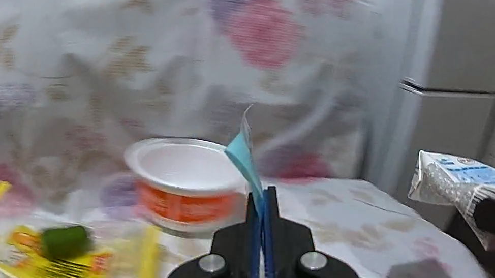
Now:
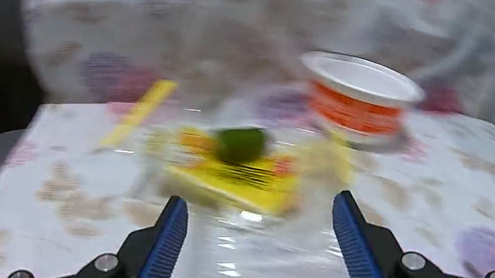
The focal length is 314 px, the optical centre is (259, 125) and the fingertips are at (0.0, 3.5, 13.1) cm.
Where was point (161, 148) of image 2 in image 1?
out of view
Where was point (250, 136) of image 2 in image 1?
[71, 234]
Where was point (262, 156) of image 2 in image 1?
[85, 251]
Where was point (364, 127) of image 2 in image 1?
[182, 218]
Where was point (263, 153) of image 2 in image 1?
[85, 249]
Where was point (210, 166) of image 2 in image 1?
[34, 264]
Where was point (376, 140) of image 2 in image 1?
[203, 227]
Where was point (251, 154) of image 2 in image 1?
[73, 251]
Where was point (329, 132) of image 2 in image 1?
[155, 223]
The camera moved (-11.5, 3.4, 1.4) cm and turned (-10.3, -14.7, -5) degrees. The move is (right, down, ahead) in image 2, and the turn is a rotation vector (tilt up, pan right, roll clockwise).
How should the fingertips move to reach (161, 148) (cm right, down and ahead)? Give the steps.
Match in image 1: out of view, so can't triangulate
Depth by eye ≈ 25.9 cm
Right of the camera ≈ -8.4 cm
Down from the camera ≈ 2.0 cm
Offset = (right, down, depth) - fingertips = (-8.4, 2.0, 25.9) - (0.0, 3.5, 13.1) = (-8.4, -1.5, 12.8) cm
If I closed now, would that point be between the fingertips? no
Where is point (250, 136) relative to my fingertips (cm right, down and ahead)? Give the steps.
Match in image 1: (71, 234)
Lens distortion: too large to triangulate
Depth by eye ≈ 29.8 cm
Right of the camera = (x - centre x) · depth / focal length = (250 - 259) · 29.8 / 314 = -0.9 cm
Down from the camera = (y - centre y) · depth / focal length = (136 - 125) · 29.8 / 314 = 1.0 cm
Offset = (right, down, depth) - fingertips = (-0.9, 1.0, 29.8) - (0.0, 3.5, 13.1) = (-0.9, -2.5, 16.7) cm
If I closed now, would that point be between the fingertips? no
